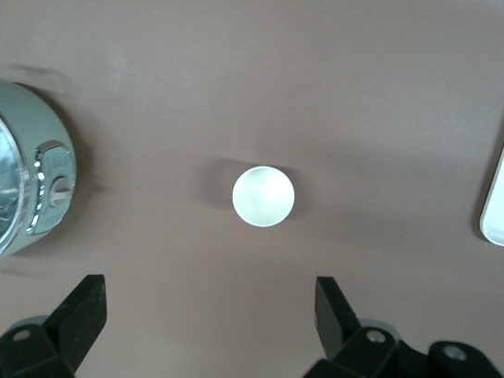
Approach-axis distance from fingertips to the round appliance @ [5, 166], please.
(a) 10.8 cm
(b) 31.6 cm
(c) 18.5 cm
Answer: (b)
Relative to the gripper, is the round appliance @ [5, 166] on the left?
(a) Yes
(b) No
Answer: (a)
